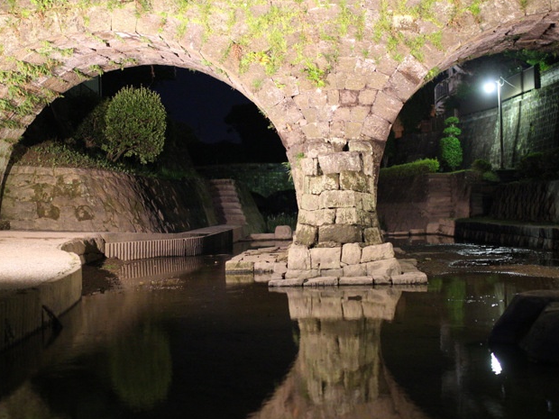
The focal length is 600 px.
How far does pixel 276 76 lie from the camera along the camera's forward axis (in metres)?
9.36

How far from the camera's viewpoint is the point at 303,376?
4.70 meters

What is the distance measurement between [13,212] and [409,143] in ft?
88.6

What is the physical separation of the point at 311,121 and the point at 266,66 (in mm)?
1126

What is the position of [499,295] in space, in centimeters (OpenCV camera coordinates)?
(284, 111, 791)

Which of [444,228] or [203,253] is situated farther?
[444,228]

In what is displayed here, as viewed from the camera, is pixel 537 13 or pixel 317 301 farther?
pixel 537 13

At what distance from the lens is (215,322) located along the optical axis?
6.50 metres

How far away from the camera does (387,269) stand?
8.78 meters

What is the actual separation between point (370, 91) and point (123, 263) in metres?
5.78

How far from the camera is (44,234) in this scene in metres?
11.8

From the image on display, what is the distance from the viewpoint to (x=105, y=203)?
1394cm

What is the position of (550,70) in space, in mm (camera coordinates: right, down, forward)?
(11367, -5834, 25440)

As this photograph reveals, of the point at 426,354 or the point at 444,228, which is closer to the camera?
the point at 426,354

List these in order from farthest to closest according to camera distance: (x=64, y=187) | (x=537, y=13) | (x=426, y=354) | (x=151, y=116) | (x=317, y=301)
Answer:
(x=151, y=116) → (x=64, y=187) → (x=537, y=13) → (x=317, y=301) → (x=426, y=354)

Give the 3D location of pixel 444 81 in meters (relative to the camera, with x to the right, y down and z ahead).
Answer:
(10.62, -8.23, 38.82)

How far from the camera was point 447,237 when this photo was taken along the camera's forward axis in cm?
1998

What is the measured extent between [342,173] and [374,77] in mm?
1568

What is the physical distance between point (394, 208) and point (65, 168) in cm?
1369

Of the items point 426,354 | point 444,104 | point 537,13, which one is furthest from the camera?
point 444,104

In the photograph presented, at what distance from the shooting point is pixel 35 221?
1332 centimetres

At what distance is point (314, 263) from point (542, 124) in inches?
785

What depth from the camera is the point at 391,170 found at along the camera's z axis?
2583cm
